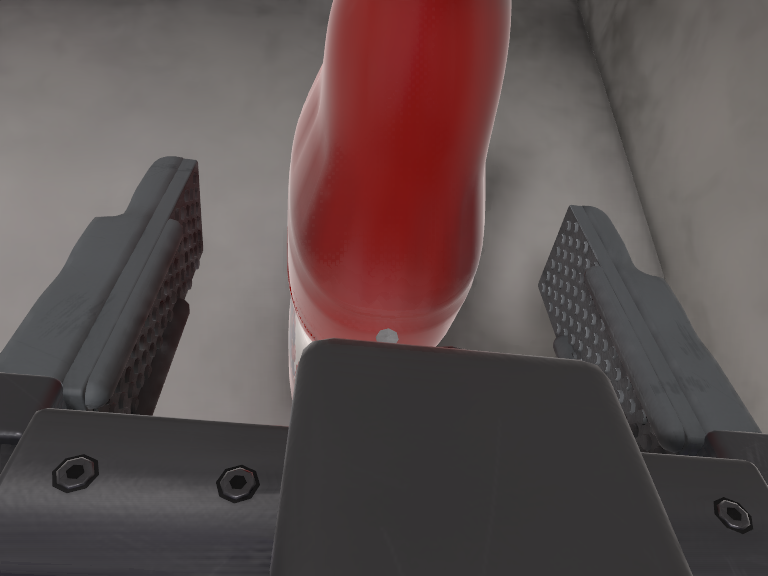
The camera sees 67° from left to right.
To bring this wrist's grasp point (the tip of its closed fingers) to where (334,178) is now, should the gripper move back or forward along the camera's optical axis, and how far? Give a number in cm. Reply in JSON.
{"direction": "back", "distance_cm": 4.1}

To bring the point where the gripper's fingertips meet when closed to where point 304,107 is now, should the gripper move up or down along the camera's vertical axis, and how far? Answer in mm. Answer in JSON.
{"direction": "up", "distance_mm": 29}

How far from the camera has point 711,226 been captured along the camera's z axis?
0.905 ft

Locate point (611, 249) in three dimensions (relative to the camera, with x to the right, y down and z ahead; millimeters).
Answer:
(54, -9, 138)

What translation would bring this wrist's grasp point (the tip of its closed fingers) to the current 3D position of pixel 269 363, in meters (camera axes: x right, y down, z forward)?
(-0.050, 0.050, 0.100)

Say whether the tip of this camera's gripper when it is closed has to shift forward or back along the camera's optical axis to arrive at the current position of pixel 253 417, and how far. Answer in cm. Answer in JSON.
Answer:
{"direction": "forward", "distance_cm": 8.8}

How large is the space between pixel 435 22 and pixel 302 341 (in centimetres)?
11.9

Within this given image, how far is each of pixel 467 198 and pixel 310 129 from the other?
4.0 centimetres

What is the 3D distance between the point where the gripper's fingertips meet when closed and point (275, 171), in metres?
0.168

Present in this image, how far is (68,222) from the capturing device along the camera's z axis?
0.278m

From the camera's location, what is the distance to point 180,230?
0.123m

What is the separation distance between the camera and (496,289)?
292mm

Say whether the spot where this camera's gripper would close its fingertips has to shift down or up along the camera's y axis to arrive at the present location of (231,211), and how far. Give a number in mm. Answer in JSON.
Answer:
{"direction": "up", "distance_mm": 22}

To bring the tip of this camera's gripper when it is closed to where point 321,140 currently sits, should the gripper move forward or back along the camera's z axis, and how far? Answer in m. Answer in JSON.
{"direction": "back", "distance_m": 0.037}

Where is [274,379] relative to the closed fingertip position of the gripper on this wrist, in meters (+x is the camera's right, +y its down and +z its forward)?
(-0.047, 0.056, 0.097)

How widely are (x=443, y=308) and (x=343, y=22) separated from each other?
0.210 feet

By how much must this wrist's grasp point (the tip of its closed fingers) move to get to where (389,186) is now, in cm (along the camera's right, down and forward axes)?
(0.2, -0.3, -4.7)

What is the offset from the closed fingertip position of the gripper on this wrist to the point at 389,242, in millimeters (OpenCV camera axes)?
(2, 7, -39)

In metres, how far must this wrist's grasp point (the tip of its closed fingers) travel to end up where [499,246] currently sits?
0.160

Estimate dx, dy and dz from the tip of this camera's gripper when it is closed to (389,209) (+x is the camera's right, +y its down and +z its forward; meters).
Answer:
(0.002, 0.001, -0.043)
